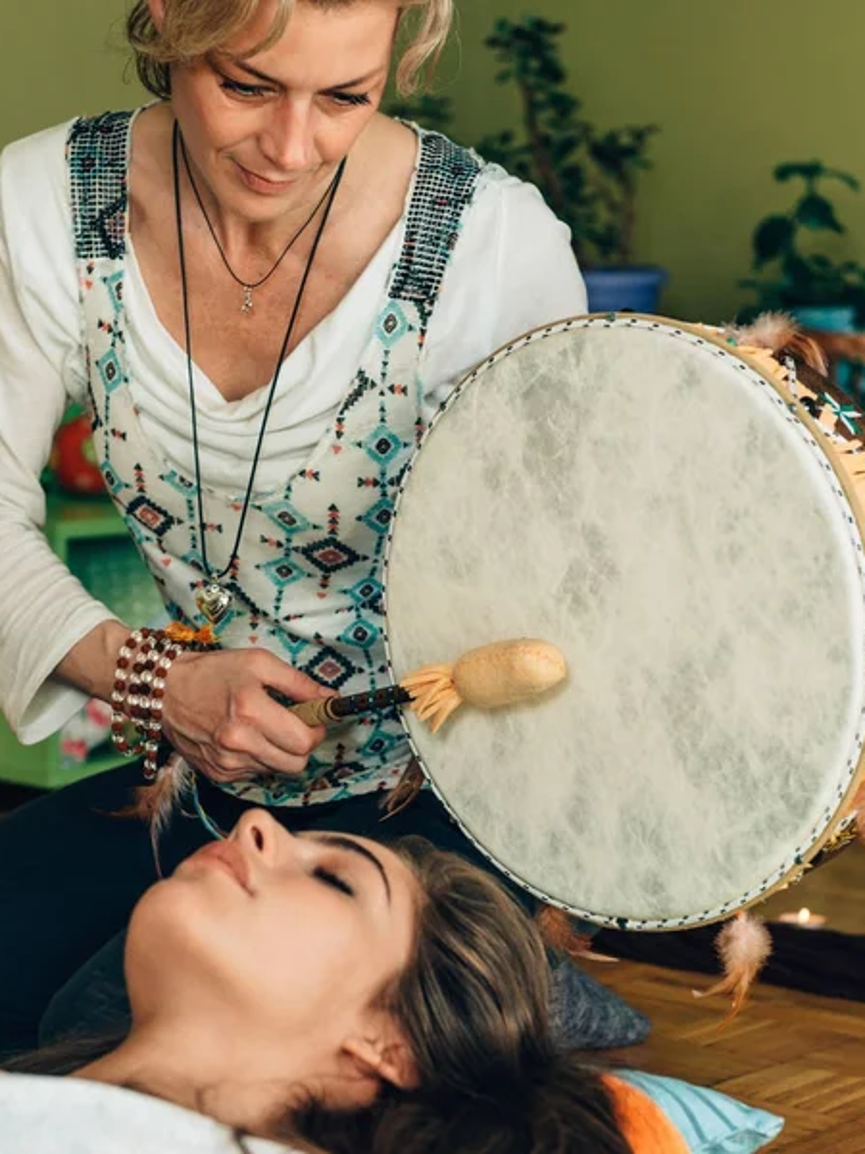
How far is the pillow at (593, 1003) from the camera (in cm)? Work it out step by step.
Endpoints: (548, 953), (649, 1031)
Actual size ≈ 14.6 cm
Apparent size = sqrt((649 - 548)^2 + (1031 - 953)^2) = 128 px
Focal length ≈ 2070 px
Distance from the camera = focal length * actual size / apparent size = 2070 * 14.6 / 128 = 236.1 cm
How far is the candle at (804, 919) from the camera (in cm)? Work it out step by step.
Endpoints: (780, 914), (824, 924)
Actual size ≈ 6.3 cm
Apparent size = sqrt((824 - 780)^2 + (924 - 914)^2) = 45 px
Distance from the camera = focal length * actual size / apparent size = 2070 * 6.3 / 45 = 289.8 cm
